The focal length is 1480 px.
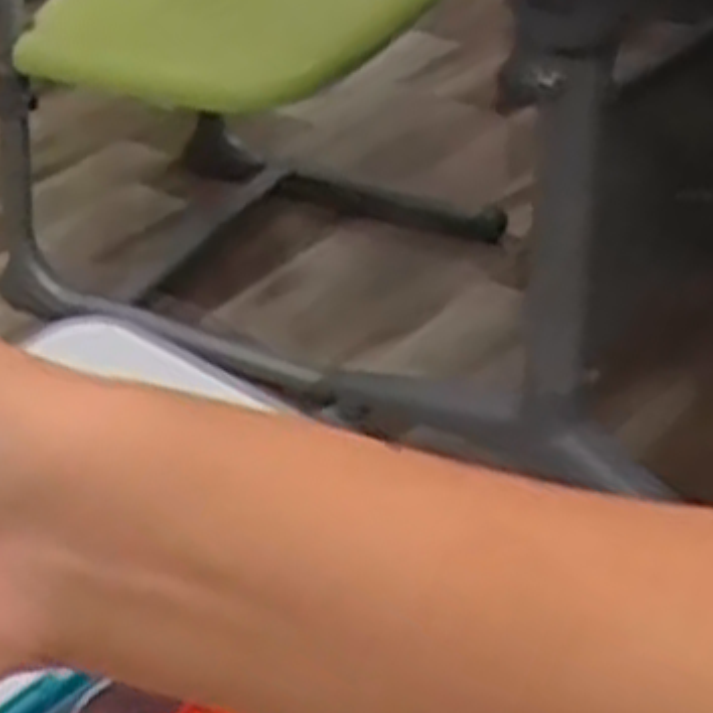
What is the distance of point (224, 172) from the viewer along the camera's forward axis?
1.77 metres

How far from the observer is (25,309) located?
1581 millimetres

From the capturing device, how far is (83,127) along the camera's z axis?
1777mm

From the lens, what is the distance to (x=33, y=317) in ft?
5.20

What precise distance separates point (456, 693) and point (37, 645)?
78 mm

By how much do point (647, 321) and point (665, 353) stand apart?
53 millimetres

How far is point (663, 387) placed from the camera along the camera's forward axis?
1.48m

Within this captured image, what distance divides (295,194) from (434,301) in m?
0.21

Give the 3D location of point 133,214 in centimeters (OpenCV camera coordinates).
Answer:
(-27.9, -17.8, 183.4)

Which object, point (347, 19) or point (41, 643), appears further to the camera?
point (347, 19)

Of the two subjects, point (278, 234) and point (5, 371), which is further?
point (278, 234)

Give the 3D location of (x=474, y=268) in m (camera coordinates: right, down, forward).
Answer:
(0.134, -0.100, 1.694)

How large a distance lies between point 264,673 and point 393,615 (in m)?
0.03

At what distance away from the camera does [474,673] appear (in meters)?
0.28

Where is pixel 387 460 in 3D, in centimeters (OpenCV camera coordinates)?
(0.6, 2.0, 28.5)

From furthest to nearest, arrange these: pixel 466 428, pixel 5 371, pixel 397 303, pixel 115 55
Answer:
pixel 397 303
pixel 115 55
pixel 466 428
pixel 5 371

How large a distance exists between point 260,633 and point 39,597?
0.04 meters

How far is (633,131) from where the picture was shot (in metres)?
1.57

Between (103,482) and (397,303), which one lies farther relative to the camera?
(397,303)

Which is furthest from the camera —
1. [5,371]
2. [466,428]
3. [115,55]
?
[115,55]

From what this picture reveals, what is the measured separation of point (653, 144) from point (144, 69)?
559 millimetres

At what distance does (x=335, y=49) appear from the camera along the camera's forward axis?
54.98 inches

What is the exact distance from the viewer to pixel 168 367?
0.51m
